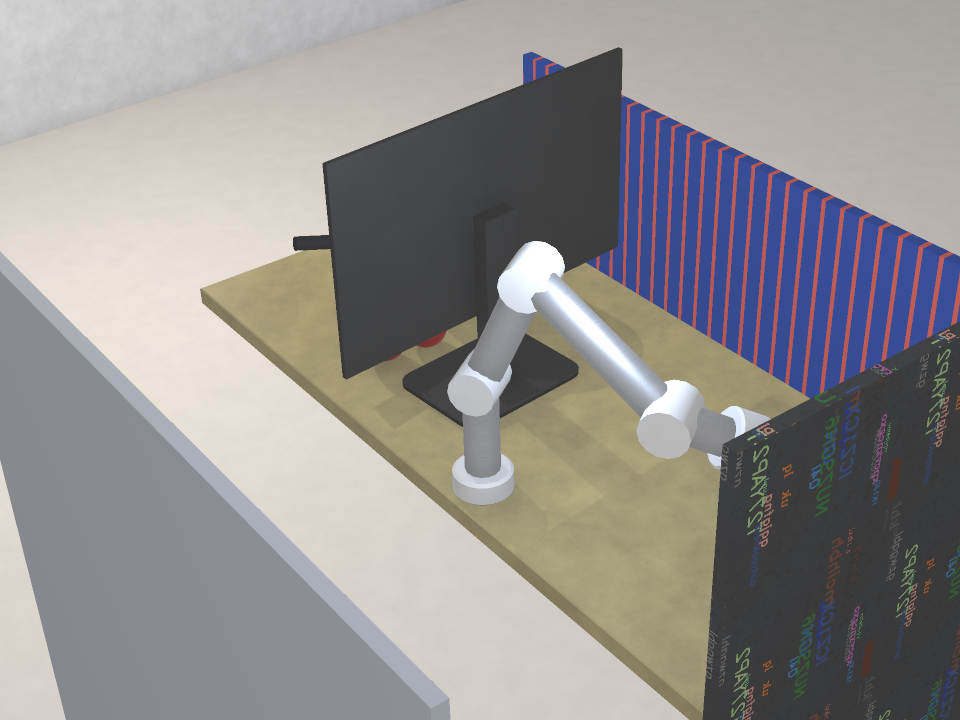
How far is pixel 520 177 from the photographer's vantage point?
2109 millimetres

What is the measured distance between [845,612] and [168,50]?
3798 millimetres

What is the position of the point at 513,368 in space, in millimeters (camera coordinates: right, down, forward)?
(48, 12, 2225)

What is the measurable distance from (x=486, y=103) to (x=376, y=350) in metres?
0.356

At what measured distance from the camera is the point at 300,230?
427.9cm

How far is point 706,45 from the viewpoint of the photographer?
5285 millimetres

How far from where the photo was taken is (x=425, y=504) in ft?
10.713

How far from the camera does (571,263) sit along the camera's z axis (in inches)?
88.90

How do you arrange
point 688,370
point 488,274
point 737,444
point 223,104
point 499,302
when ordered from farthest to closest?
point 223,104
point 688,370
point 488,274
point 499,302
point 737,444

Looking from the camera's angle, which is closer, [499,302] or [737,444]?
[737,444]

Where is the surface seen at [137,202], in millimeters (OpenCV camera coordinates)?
(-985, -453, 4446)

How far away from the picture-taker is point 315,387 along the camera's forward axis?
2.249 meters

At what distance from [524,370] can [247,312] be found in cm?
47.1

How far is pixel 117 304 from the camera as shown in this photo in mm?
3979

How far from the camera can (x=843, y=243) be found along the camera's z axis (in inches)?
87.42

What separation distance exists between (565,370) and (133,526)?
26.34 inches

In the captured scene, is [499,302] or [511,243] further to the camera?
[511,243]
